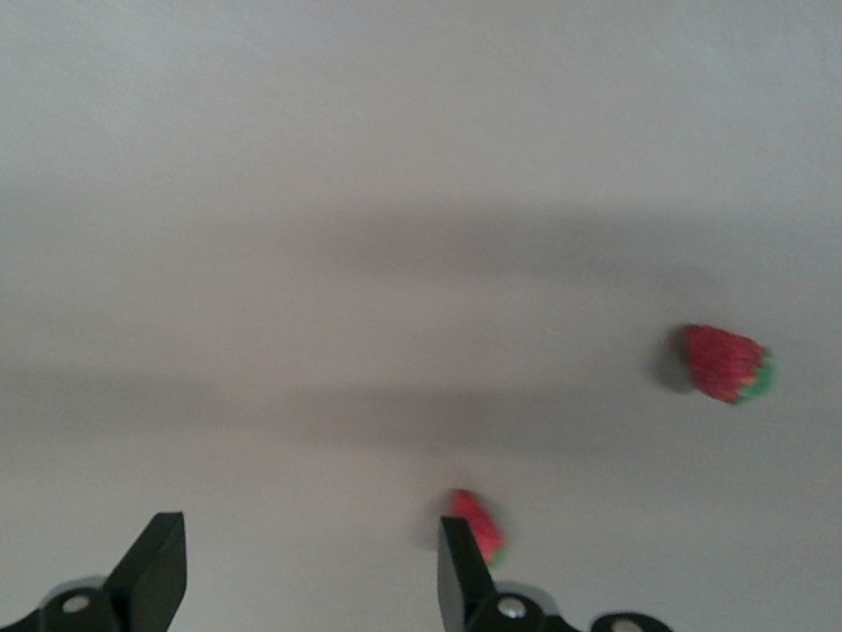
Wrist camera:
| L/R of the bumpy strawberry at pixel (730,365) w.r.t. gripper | right |
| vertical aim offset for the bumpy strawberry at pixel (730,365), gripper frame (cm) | 2.7 up |
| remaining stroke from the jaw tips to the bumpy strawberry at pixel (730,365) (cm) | 10.6 |
